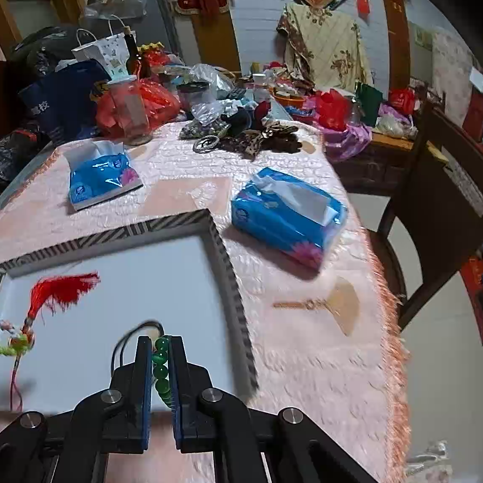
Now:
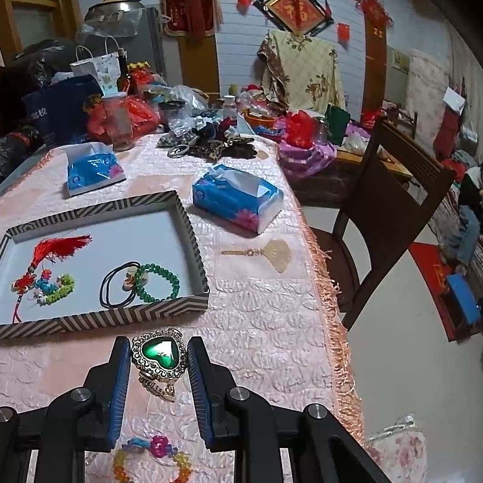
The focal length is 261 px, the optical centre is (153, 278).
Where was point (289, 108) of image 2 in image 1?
[315, 86]
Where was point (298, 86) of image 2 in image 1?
[322, 63]
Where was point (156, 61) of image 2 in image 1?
[171, 41]
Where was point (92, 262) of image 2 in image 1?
[102, 314]
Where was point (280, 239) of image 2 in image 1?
[346, 281]
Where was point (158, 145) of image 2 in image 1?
[180, 136]
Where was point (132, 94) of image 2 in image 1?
[146, 76]
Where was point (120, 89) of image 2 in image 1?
[131, 72]
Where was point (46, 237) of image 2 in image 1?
[45, 273]
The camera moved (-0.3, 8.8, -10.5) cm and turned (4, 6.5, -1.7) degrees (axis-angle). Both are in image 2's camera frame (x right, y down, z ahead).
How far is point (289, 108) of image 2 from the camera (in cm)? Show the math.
In image 1: (315, 86)
Lens distortion: too large to triangulate
Depth: about 198.1 cm
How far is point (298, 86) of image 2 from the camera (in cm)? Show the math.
In image 1: (322, 63)
Lens distortion: too large to triangulate
Depth: about 181.5 cm
